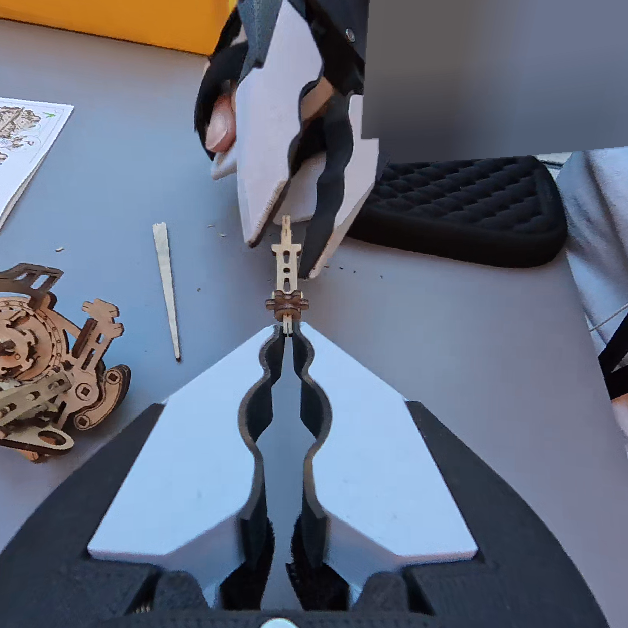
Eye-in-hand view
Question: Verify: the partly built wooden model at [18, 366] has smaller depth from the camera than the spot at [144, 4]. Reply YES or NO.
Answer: YES

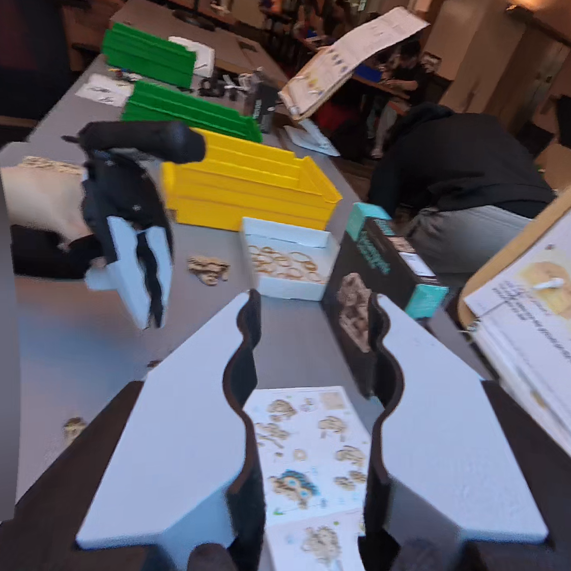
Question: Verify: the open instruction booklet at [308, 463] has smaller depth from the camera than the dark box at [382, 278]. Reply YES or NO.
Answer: YES

